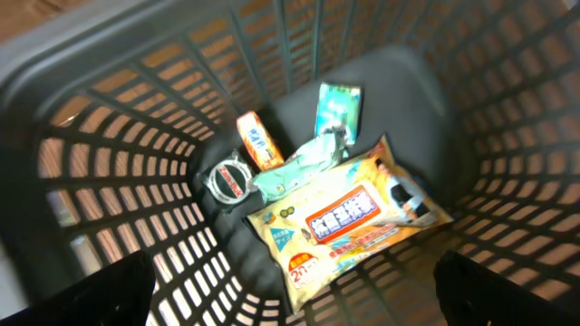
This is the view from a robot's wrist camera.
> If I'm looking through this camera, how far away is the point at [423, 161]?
roughly 39.3 cm
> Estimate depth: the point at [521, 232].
roughly 25.8 cm
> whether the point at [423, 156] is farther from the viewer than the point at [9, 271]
yes
